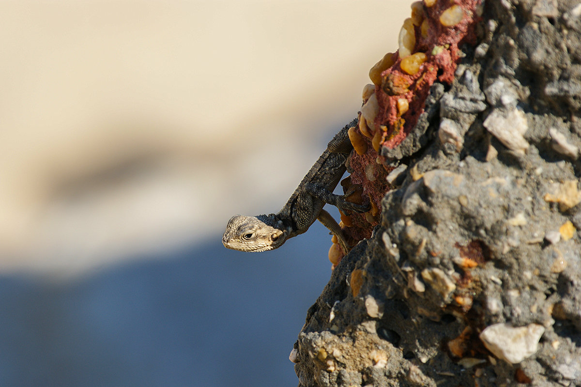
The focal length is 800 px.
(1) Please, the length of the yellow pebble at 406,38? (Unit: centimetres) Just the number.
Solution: 1.7
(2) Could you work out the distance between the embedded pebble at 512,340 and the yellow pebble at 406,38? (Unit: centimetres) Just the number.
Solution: 12.9
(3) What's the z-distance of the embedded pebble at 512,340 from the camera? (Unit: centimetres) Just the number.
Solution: 29.7
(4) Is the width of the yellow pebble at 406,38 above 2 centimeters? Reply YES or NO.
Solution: NO.
